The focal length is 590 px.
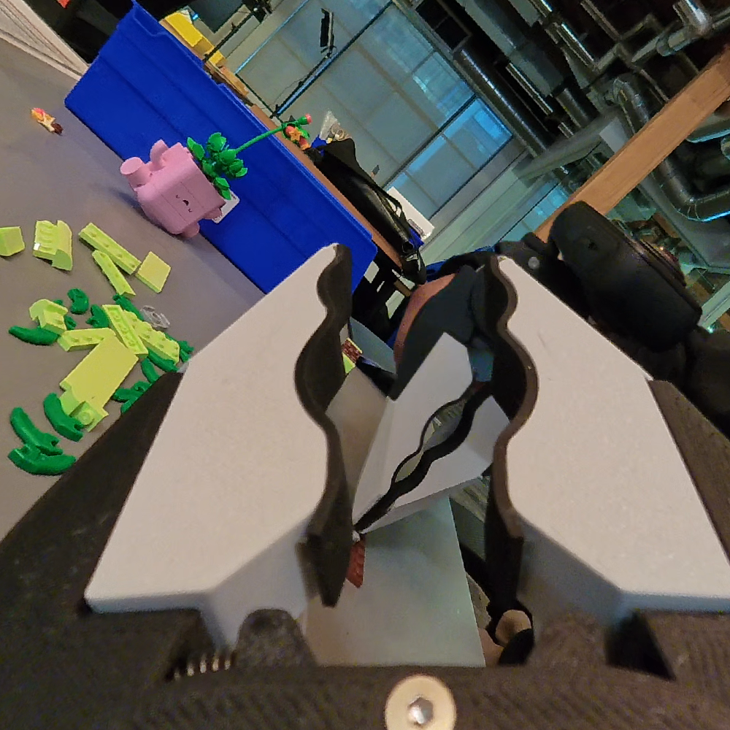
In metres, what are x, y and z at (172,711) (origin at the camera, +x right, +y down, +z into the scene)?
(-0.016, 0.029, 0.055)

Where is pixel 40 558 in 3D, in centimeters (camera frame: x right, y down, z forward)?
(-3.6, 2.1, 7.4)

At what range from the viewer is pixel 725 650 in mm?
58

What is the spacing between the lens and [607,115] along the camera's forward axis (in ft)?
14.300

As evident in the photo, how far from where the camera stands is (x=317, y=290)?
0.378 ft

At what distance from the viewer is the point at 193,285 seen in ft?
1.353

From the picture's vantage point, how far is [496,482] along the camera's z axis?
76mm

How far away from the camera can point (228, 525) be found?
0.245 ft

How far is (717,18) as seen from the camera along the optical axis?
267.9cm

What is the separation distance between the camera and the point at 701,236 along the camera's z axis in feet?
13.873

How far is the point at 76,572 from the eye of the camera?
0.235 ft
